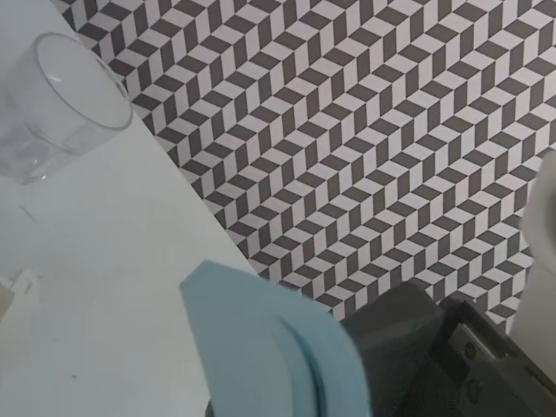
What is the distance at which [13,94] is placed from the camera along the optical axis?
15.97 inches

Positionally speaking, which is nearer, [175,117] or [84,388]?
[84,388]

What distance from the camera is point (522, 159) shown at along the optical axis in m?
0.64

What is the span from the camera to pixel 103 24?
688mm

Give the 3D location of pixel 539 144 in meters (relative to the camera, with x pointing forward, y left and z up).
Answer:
(0.623, -0.356, 0.081)

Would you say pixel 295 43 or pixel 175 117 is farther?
pixel 175 117

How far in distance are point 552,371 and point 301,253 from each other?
0.60m

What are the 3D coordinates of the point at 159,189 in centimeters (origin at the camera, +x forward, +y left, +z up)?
(61.0, 13.0, 2.1)

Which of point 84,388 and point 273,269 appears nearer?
point 84,388

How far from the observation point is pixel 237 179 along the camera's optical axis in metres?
0.73

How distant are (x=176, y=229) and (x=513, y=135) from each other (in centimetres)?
44.4

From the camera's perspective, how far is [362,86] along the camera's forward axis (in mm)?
648

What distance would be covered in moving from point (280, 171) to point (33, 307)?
1.476 ft

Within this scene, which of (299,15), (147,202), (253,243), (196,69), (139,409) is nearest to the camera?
(139,409)

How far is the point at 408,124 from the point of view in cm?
65.2

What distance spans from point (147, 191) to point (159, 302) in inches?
5.33

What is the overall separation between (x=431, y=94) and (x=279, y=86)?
0.668 ft

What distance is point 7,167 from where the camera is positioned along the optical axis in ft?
1.43

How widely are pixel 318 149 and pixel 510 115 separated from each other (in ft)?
0.86

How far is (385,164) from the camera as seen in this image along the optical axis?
681 millimetres

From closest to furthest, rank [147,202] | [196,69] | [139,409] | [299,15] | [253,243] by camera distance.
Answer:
1. [139,409]
2. [147,202]
3. [299,15]
4. [196,69]
5. [253,243]

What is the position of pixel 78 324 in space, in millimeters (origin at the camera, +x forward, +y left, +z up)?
(421, 148, -83)

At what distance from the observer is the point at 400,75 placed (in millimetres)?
630
